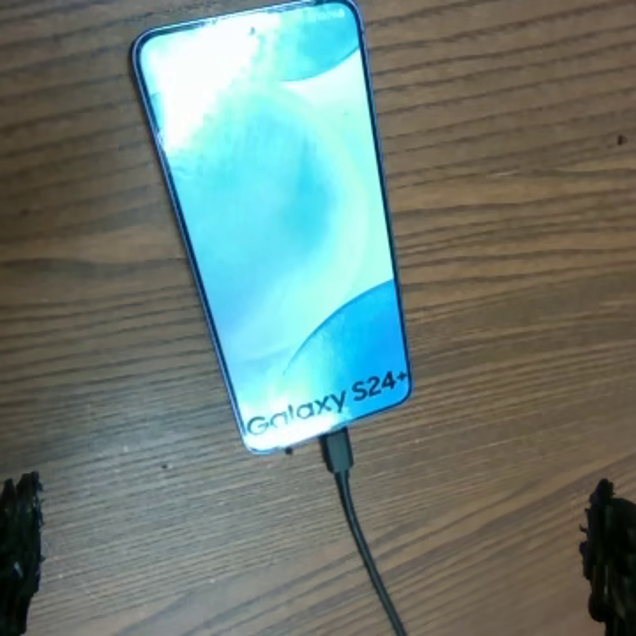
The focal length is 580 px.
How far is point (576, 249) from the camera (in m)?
0.260
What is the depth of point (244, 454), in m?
0.240
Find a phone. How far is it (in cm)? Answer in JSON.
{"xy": [255, 82], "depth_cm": 18.5}
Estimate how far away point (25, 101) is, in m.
0.174
